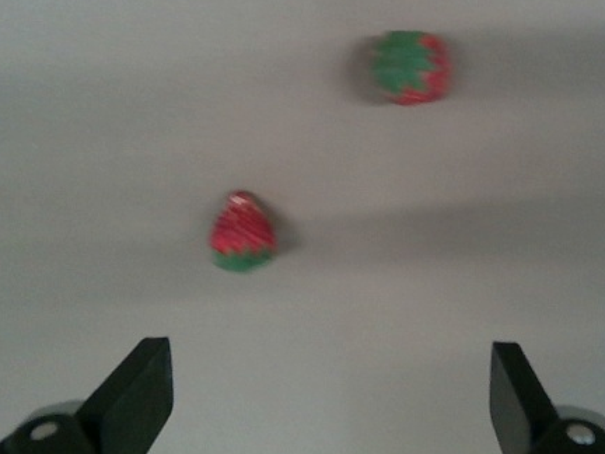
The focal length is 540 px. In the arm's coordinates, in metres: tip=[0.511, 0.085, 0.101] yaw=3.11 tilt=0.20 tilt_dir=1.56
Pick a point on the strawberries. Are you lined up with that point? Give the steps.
Strawberries: at (411, 67)
Going straight down, the gripper lands at: (346, 210)
Offset right in the picture ≈ 0.029 m
Offset up in the picture ≈ 0.073 m
Picture right, in the arm's axes = (cos(yaw), sin(yaw)) = (cos(3.11), sin(3.11)) = (-1.000, 0.032)
Picture up, in the arm's axes = (-sin(yaw), cos(yaw)) = (-0.032, -1.000)
Move = offset right × picture right + offset up × picture up = 0.029 × (-1.000, 0.032) + 0.073 × (-0.032, -1.000) = (-0.031, -0.072) m
Target = tip + move = (0.511, 0.085) + (-0.031, -0.072) = (0.480, 0.013) m
Distance to move = √((-0.031)² + (-0.072)²) = 0.078 m
Lined up (within 0.02 m)? 0.078 ≥ 0.02, so no
